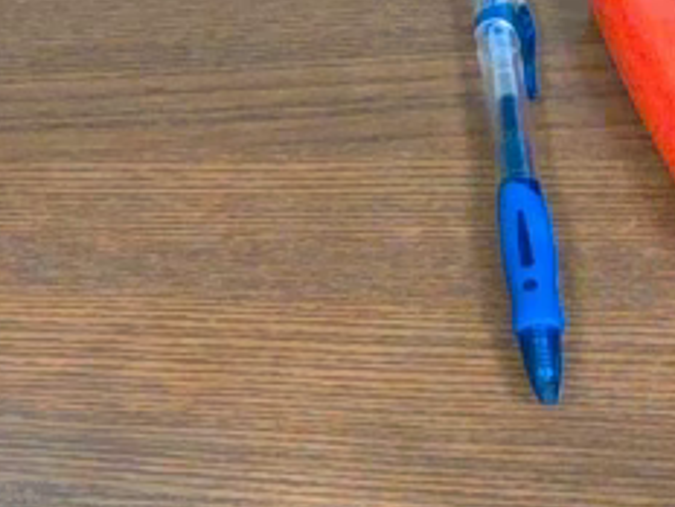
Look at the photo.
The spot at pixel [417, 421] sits 21.7 centimetres from the camera.
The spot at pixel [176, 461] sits 21.1 centimetres from the camera.
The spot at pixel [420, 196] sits 25.2 centimetres from the camera.
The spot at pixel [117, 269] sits 24.1 centimetres from the camera.
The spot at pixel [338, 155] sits 26.0 centimetres from the camera.
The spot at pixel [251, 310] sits 23.3 centimetres from the camera.
